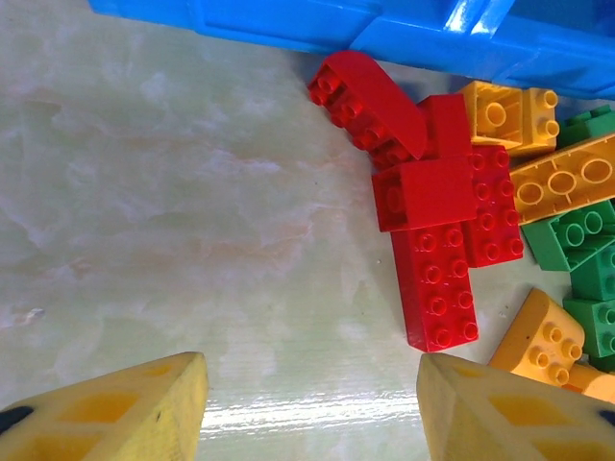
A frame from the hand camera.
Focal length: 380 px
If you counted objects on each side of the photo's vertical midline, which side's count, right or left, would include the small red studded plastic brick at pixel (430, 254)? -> right
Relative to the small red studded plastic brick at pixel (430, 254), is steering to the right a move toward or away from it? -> toward
